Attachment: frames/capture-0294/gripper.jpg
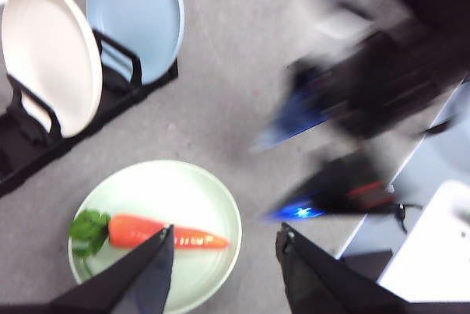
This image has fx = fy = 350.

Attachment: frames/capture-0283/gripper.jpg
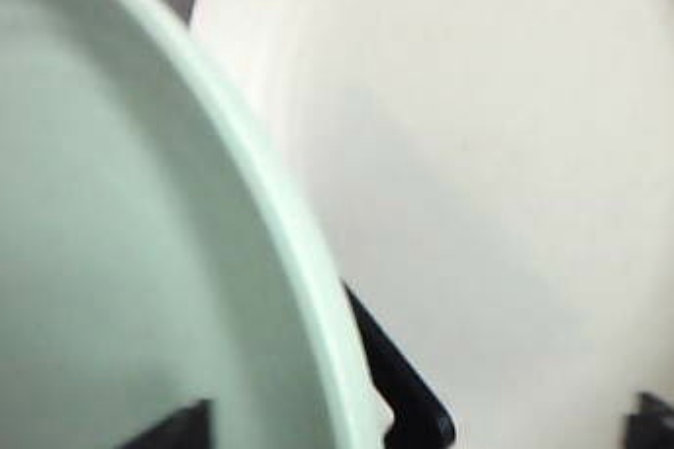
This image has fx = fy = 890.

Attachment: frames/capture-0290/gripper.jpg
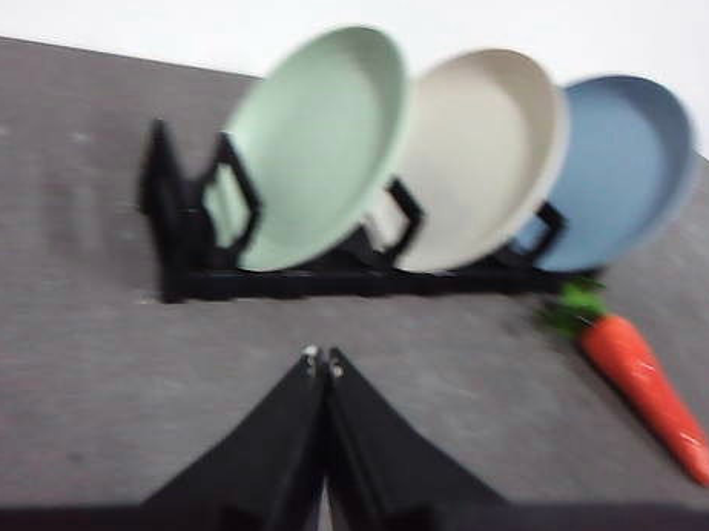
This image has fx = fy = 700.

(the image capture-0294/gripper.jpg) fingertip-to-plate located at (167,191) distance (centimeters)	34.9
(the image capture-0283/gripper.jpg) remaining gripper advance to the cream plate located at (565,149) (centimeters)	11.6
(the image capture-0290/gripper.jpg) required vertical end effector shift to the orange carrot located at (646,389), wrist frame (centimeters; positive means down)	+21.3
